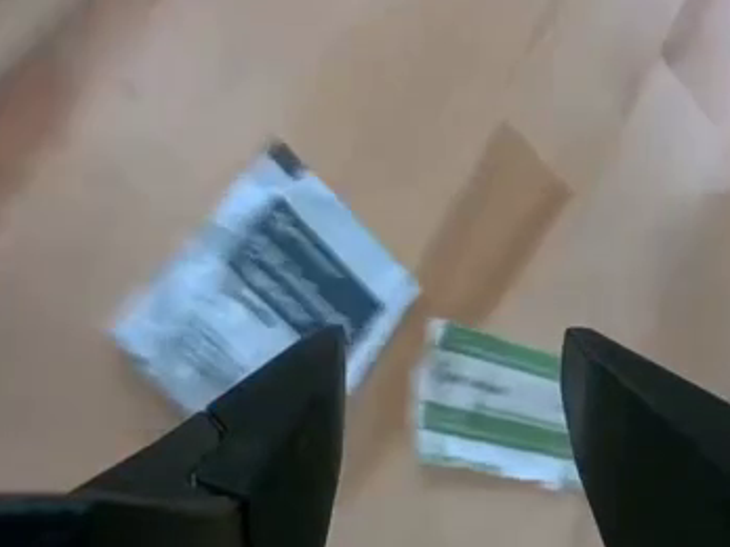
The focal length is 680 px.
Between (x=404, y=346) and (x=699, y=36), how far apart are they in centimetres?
17.0

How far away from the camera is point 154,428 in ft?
0.44

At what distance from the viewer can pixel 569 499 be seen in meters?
0.19

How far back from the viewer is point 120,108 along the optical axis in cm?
13.4

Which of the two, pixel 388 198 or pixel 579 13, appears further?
pixel 579 13

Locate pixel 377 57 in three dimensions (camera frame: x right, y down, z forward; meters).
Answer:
(0.003, -0.053, 0.166)

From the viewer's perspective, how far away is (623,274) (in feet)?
0.69

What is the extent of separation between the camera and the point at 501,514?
17.8 cm

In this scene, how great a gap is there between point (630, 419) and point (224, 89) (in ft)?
0.35

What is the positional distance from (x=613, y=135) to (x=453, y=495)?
120 millimetres

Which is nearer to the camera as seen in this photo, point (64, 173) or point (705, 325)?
point (64, 173)

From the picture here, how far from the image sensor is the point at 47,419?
12.5 centimetres

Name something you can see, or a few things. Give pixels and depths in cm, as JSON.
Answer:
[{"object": "white square packet", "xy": [264, 285], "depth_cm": 14.5}]

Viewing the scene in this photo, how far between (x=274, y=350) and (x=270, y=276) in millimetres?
16

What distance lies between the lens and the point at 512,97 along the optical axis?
0.19 metres

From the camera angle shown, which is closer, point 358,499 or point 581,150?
point 358,499

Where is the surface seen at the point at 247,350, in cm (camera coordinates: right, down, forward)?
(-2.4, 1.6, 14.2)

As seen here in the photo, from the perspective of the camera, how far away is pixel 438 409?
16.9 cm
